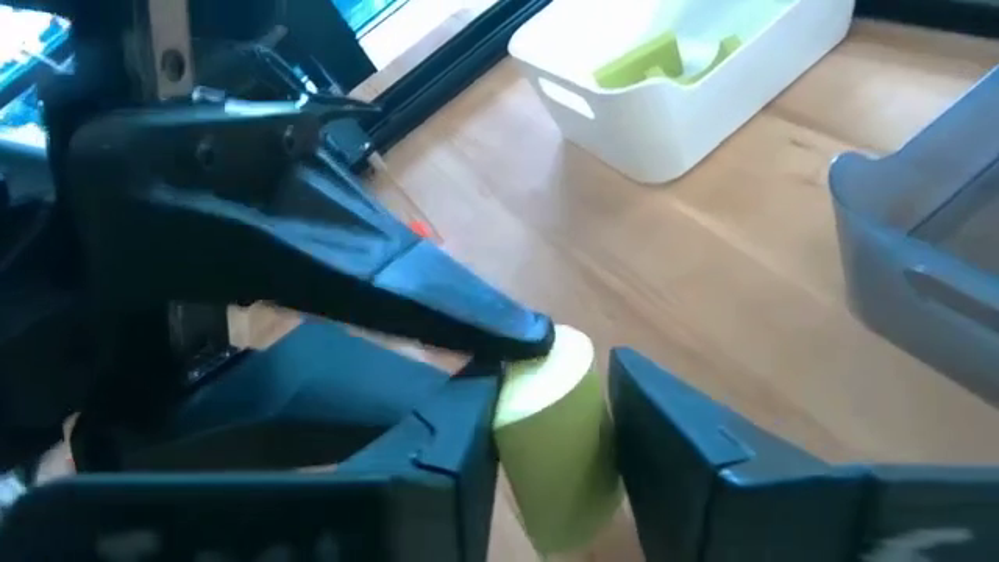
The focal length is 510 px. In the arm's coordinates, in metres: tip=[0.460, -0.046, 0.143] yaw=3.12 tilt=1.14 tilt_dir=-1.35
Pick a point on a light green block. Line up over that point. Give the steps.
Light green block: pixel (550, 409)
Going straight down, the gripper lands at: (558, 368)
Error right in the picture: about 0.003 m
Error up in the picture: about -0.017 m
Picture right, in the arm's axes = (cos(yaw), sin(yaw)) = (cos(3.12), sin(3.12)) = (-1.000, 0.022)
Picture up, in the arm's axes = (-sin(yaw), cos(yaw)) = (-0.022, -1.000)
Move = error right * picture right + error up * picture up = 0.003 * (-1.000, 0.022) + (-0.017) * (-0.022, -1.000) = (-0.003, 0.017) m
New position = tip + move = (0.460, -0.046) + (-0.003, 0.017) = (0.457, -0.029) m
Length of the move = sqrt((-0.003)^2 + 0.017^2) = 0.017 m
Lined up to begin with (within 0.02 m)? 0.017 < 0.02, so yes
